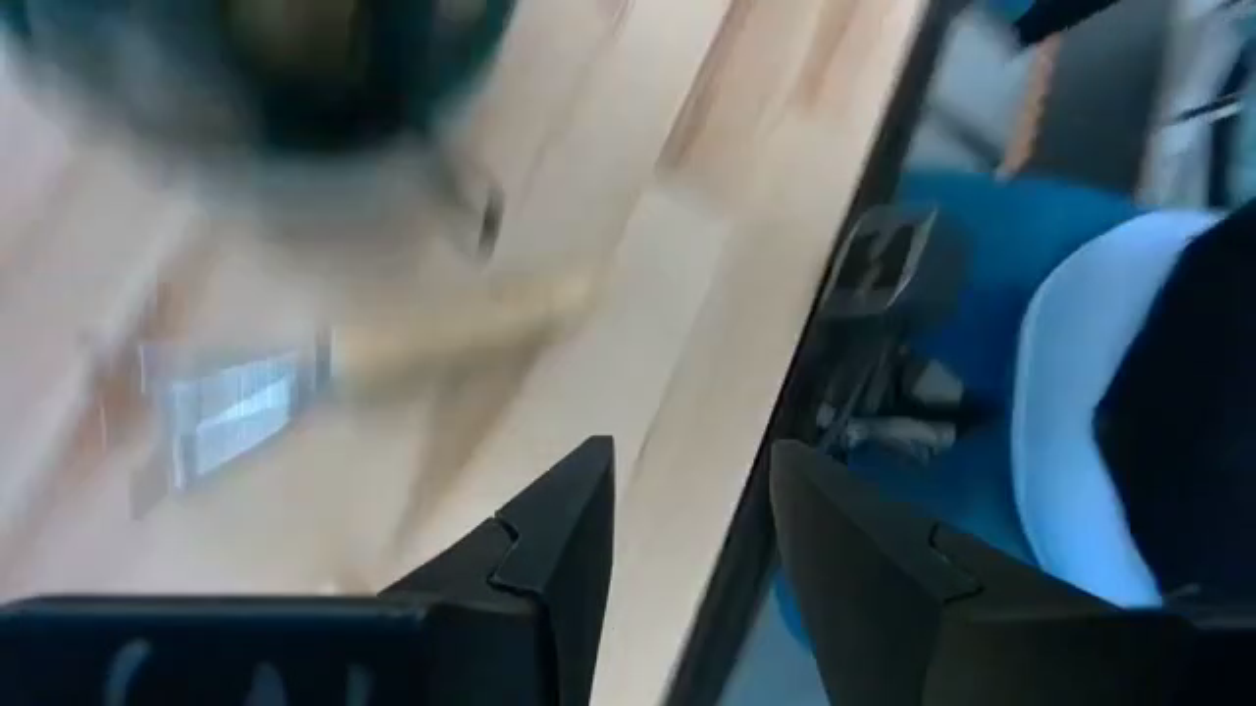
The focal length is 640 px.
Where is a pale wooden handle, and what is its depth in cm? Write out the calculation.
Pixel: (464, 330)
Edges: (332, 366), (593, 299)
Span in the image = sqrt((593 - 332)**2 + (366 - 299)**2) = 269 px
Physical span ~ 10.0 cm
Depth = focal length * physical span / span in the image = 640 * 10.0 / 269 = 23.8 cm
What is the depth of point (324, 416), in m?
0.219
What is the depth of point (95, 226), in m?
0.198
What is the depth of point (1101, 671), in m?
0.039
